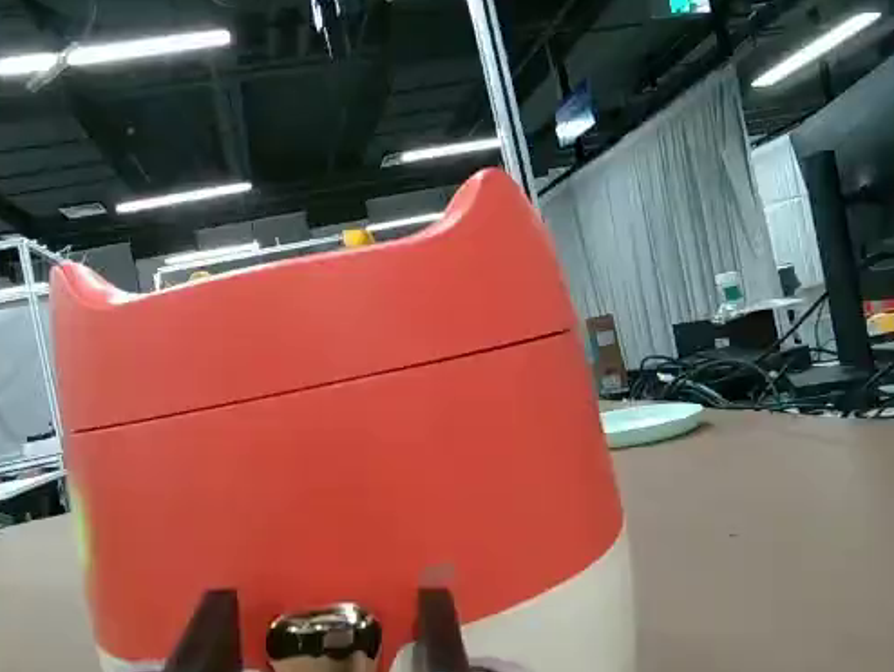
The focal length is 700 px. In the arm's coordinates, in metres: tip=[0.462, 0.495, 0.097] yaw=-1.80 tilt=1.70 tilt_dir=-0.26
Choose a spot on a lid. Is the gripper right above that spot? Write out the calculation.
Lid: at (304, 312)
Spot straight below the gripper: (331, 616)
Error right in the image ≈ 0.008 m (measured in the arm's xy plane; from this camera angle, the point appears left of the landing spot)
Error up in the image ≈ 0.002 m
Image right, in the arm's axes = (cos(yaw), sin(yaw)) = (cos(-1.80), sin(-1.80)) = (-0.227, -0.974)
Image up, in the arm's axes = (-sin(yaw), cos(yaw)) = (0.974, -0.227)
Move = error right × image right + error up × image up = 0.008 × (-0.227, -0.974) + 0.002 × (0.974, -0.227) = (0.000, -0.008) m
New position = tip + move = (0.462, 0.495) + (0.000, -0.008) = (0.462, 0.487) m
Distance to move = √(0.000² + (-0.008)²) = 0.008 m
Lined up (within 0.02 m)? 0.008 < 0.02, so yes
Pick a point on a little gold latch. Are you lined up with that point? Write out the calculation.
Little gold latch: at (326, 645)
Spot straight below the gripper: (331, 616)
Error right in the image ≈ -0.001 m
Error up in the image ≈ -0.004 m
Image right, in the arm's axes = (cos(yaw), sin(yaw)) = (cos(-1.80), sin(-1.80)) = (-0.227, -0.974)
Image up, in the arm's axes = (-sin(yaw), cos(yaw)) = (0.974, -0.227)
Move = error right × image right + error up × image up = -0.001 × (-0.227, -0.974) + (-0.004) × (0.974, -0.227) = (-0.004, 0.002) m
New position = tip + move = (0.462, 0.495) + (-0.004, 0.002) = (0.458, 0.497) m
Distance to move = √((-0.004)² + 0.002²) = 0.004 m
Lined up (within 0.02 m)? 0.004 < 0.02, so yes
